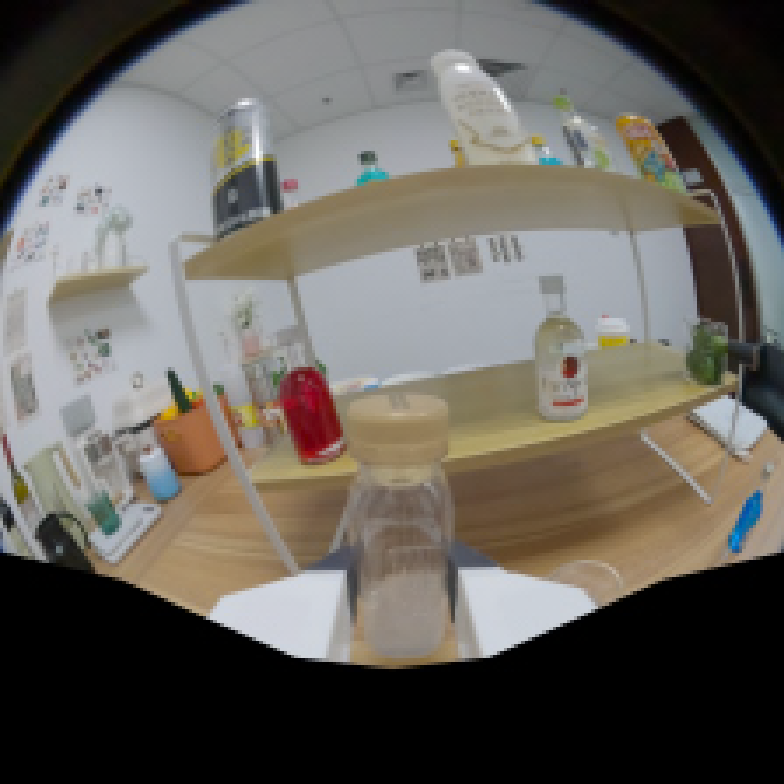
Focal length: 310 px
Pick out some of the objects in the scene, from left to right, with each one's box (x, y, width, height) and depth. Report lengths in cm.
light blue bottle: [140, 448, 42, 56]; 48.7 cm
orange container: [154, 406, 70, 70]; 57.5 cm
white bottle: [220, 364, 46, 84]; 67.2 cm
red bottle: [280, 368, 66, 98]; 20.3 cm
light blue bottle: [357, 150, 31, 36]; 24.3 cm
clear glass liquor bottle: [536, 276, 52, 144]; 17.3 cm

